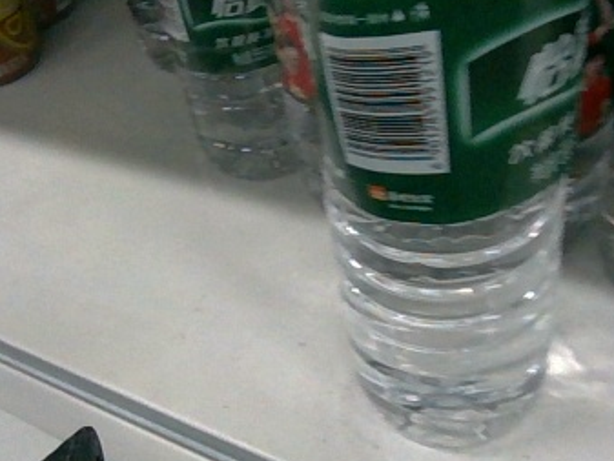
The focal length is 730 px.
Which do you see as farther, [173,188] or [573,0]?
[173,188]

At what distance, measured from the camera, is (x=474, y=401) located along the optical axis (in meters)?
0.21

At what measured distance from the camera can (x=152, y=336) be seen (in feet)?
0.95

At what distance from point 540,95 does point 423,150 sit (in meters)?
0.03

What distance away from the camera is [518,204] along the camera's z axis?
157mm

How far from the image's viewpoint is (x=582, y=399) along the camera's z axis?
0.776 ft

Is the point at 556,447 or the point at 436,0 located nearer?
the point at 436,0

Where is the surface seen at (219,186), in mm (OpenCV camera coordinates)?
(-42, -20, 355)

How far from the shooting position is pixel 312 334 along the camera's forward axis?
0.28 metres

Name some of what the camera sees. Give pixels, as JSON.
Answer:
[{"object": "water", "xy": [447, 194]}]

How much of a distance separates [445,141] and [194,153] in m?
0.25

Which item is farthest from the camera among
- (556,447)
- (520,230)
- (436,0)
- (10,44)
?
(10,44)

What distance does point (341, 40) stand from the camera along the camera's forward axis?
0.432 ft

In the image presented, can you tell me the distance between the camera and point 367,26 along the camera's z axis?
0.13 meters

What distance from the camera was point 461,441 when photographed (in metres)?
0.23

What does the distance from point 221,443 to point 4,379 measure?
0.348ft

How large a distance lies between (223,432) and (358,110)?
0.15 meters

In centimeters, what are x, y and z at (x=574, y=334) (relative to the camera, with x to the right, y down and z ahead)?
(9.6, 3.8, 25.6)
